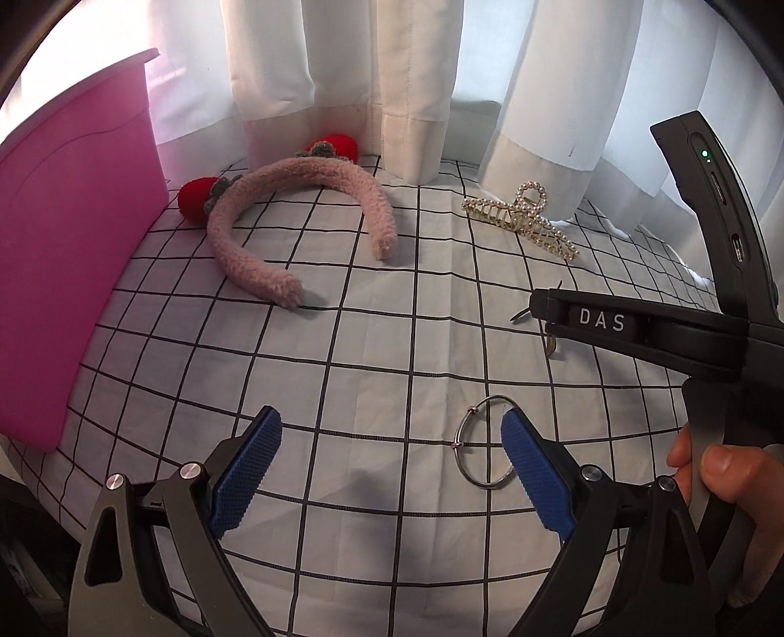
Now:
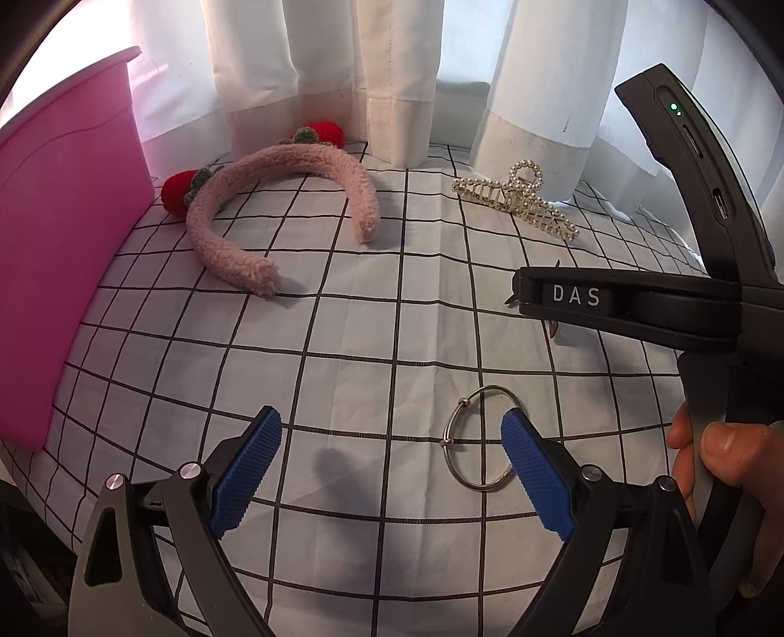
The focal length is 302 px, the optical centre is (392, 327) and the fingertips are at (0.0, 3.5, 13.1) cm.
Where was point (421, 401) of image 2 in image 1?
[434, 409]
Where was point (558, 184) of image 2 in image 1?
[561, 205]
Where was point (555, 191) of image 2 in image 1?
[558, 211]
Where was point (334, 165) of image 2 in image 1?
[351, 181]
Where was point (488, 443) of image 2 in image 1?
[493, 446]
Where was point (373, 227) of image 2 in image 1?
[390, 246]
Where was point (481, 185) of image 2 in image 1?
[489, 205]
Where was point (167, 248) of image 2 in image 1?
[185, 254]
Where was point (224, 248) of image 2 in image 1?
[248, 260]
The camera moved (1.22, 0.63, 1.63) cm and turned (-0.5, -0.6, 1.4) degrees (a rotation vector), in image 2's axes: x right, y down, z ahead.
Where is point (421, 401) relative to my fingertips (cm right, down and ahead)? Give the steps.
Match in image 1: (434, 409)
Lens distortion: too large to triangulate
Depth: about 14.5 cm
Right of the camera = (x - centre x) * depth / focal length = (421 - 392) * 14.5 / 302 = 1.4 cm
Down from the camera = (y - centre y) * depth / focal length = (401 - 327) * 14.5 / 302 = 3.6 cm
Offset = (right, down, depth) - fingertips = (1.4, 3.6, 14.5) - (0.0, 3.5, 13.1) = (1.4, 0.1, 1.4) cm
Between the fingers? maybe
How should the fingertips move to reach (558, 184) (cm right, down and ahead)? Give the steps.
Match in image 1: (561, 205)
Lens distortion: too large to triangulate
Depth: about 23.3 cm
Right of the camera: about 15.9 cm
Down from the camera: about -13.7 cm
Offset = (right, down, depth) - fingertips = (15.9, -13.7, 23.3) - (0.0, 3.5, 13.1) = (15.9, -17.2, 10.2) cm
Between the fingers? no
